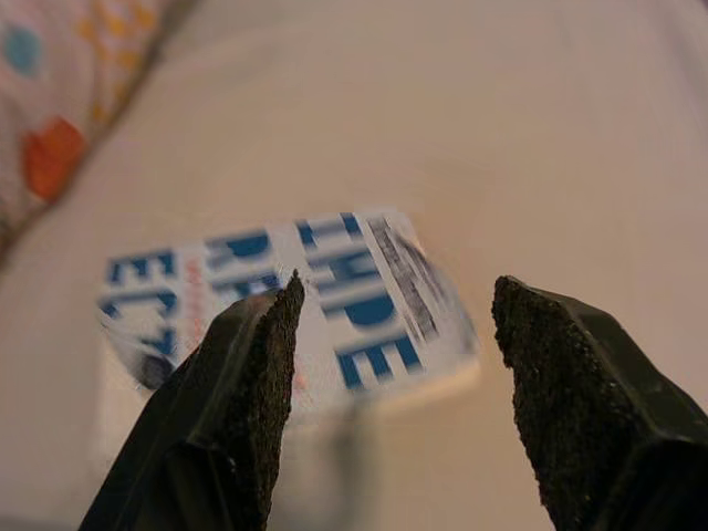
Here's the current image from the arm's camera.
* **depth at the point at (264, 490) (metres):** 0.075
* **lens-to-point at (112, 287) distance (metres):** 0.265
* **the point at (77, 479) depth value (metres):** 0.223
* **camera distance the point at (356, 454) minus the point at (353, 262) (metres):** -0.054
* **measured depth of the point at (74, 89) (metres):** 0.303
